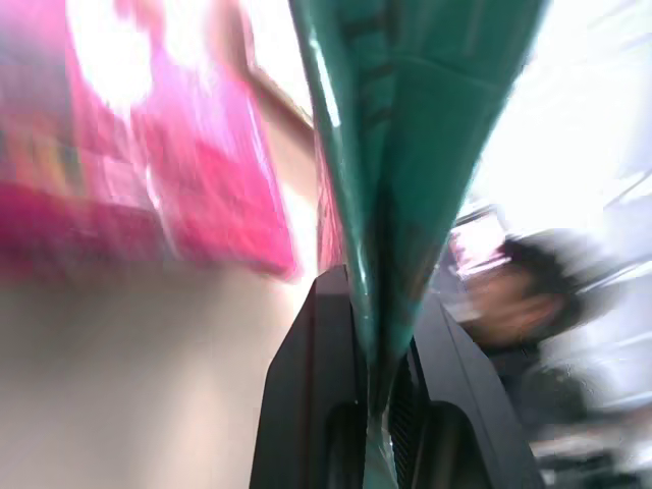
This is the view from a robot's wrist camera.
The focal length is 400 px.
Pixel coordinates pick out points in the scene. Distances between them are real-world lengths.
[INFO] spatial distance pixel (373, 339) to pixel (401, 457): 2 cm
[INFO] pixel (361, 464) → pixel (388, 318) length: 2 cm
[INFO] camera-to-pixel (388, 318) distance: 6 cm
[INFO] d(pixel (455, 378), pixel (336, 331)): 2 cm
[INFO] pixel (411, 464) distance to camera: 6 cm
